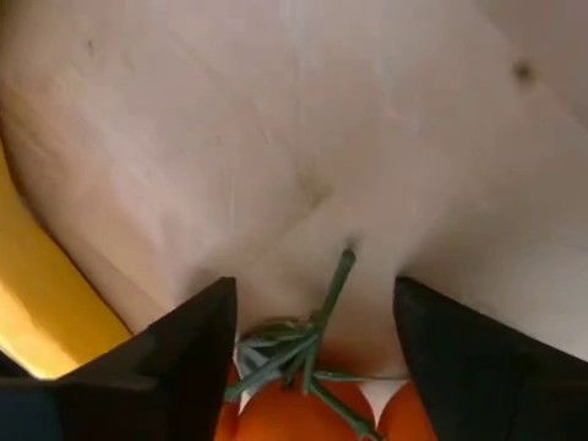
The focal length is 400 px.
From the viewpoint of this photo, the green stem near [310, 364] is 117 mm away.
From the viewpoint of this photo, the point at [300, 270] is 116 mm away.
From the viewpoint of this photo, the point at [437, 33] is 72 mm away.
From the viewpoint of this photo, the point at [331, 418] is 106 mm away.
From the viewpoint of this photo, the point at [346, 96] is 84 mm away.
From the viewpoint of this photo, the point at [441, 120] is 80 mm away.
